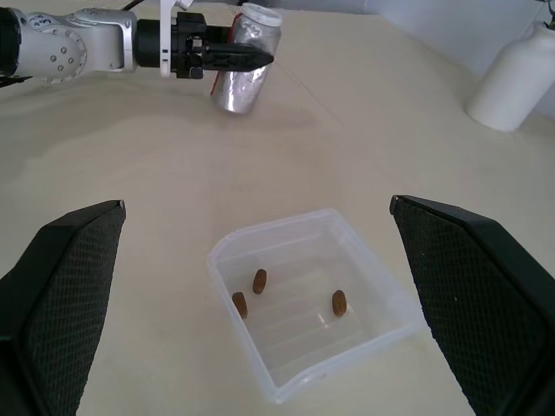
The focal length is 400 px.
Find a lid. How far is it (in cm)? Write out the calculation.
Position in the image: (259, 13)
Opposite edges: (241, 8), (282, 21)
Apparent size = √((282 − 241)² + (21 − 8)²) = 43 px
Actual size ≈ 4.3 cm
Distance from the camera = focal length × actual size ÷ apparent size = 400 × 4.3 ÷ 43 = 40.0 cm
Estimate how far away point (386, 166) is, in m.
0.451
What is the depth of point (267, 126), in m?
0.469
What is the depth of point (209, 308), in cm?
27.3
